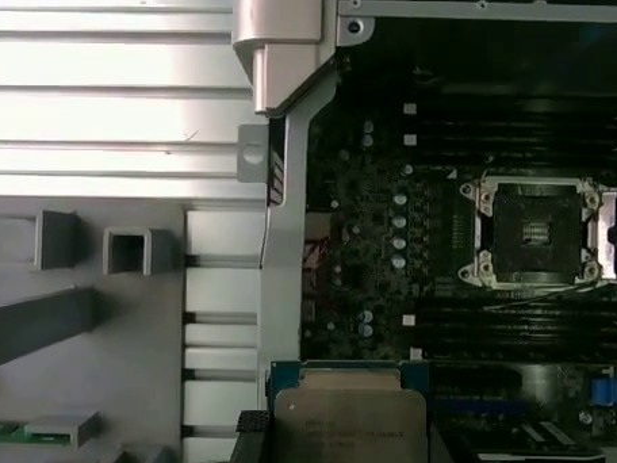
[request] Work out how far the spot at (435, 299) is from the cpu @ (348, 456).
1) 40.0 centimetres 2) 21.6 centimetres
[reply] 2)
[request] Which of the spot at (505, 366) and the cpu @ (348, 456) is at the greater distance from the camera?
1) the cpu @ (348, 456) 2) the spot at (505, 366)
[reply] 2)
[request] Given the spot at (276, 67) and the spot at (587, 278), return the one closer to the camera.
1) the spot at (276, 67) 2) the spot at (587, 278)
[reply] 1)
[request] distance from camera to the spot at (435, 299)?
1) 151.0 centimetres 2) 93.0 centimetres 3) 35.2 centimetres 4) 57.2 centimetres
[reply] 3)
